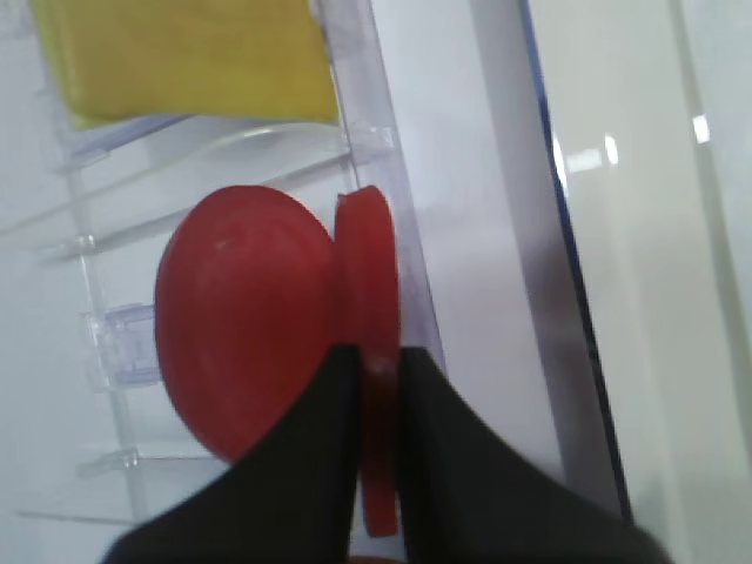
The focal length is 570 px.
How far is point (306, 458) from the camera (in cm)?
7.5
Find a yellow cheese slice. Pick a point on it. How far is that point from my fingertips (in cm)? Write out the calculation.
Where the fingertips would meet: at (382, 387), depth ≈ 12.1 cm
Yellow cheese slice: at (189, 53), depth ≈ 15.9 cm
Forward = object depth - fingertip depth = 15.9 - 12.1 = 3.8 cm
Right of the fingertips ≈ -5.3 cm
Down from the fingertips ≈ -8.3 cm
Total distance = sqrt(forward^2 + right^2 + down^2) = sqrt(3.8^2 + (-5.3)^2 + (-8.3)^2) = 10.6 cm
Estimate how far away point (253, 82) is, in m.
0.171
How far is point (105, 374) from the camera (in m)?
0.287
